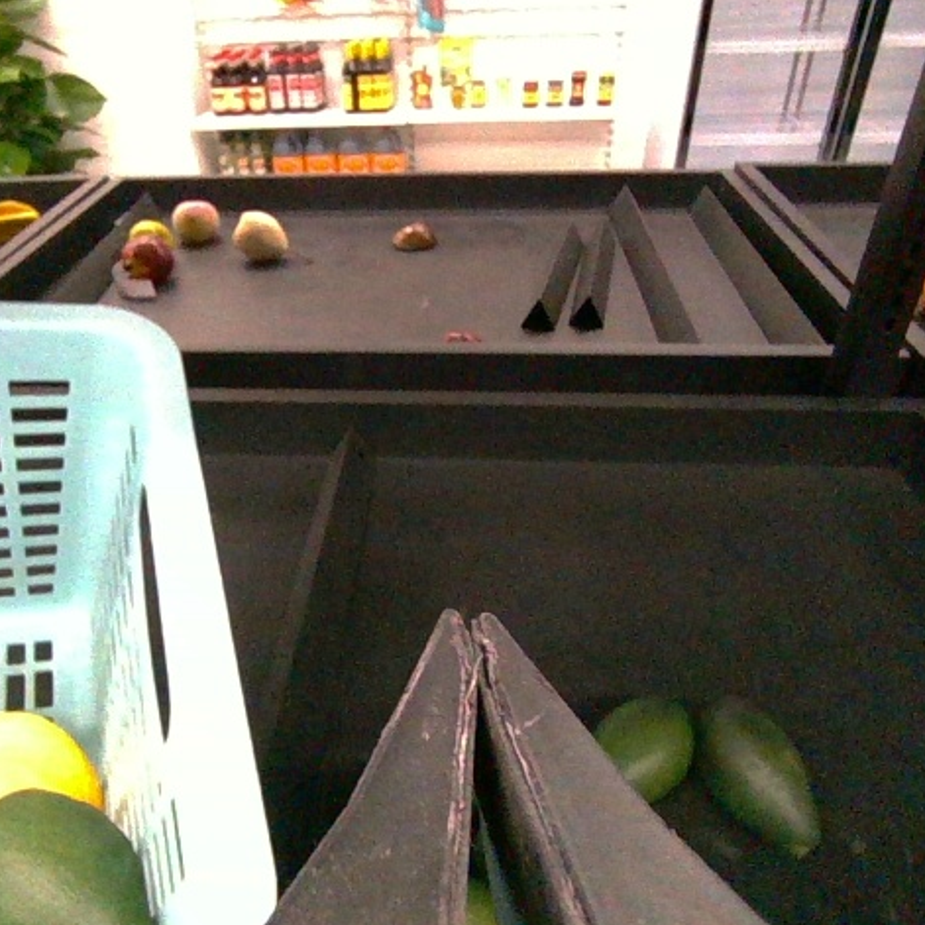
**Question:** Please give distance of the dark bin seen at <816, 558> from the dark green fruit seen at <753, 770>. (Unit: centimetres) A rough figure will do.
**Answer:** 28 cm

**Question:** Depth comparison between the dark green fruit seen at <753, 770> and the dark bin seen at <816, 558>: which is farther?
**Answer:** the dark bin

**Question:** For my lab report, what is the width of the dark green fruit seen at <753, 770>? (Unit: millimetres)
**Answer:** 57 mm

